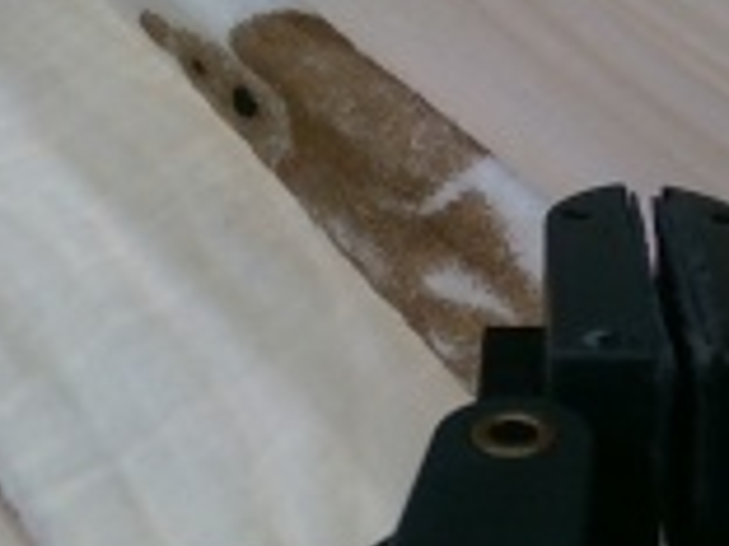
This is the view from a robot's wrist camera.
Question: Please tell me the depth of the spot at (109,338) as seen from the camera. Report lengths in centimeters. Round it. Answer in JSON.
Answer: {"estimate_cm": 18}

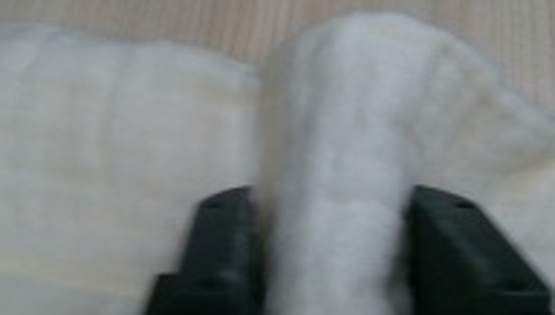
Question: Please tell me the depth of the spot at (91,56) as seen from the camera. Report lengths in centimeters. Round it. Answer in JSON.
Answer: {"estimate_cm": 11}

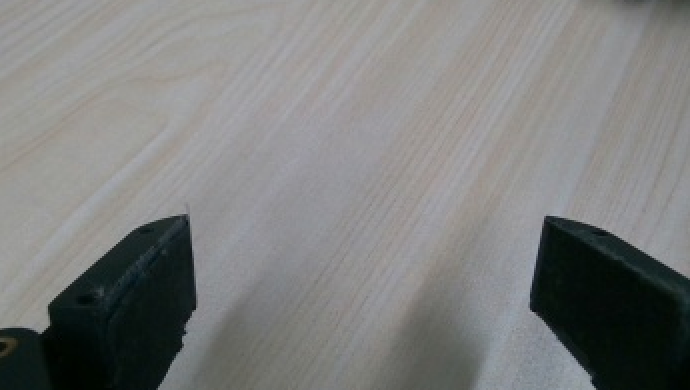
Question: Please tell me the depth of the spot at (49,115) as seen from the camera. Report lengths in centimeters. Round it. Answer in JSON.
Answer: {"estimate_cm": 14}

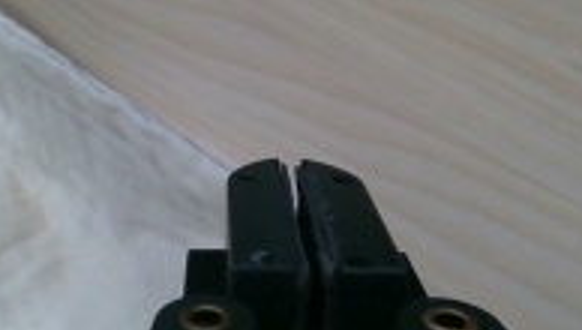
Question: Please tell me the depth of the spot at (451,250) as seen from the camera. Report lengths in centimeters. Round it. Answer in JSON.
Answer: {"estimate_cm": 20}

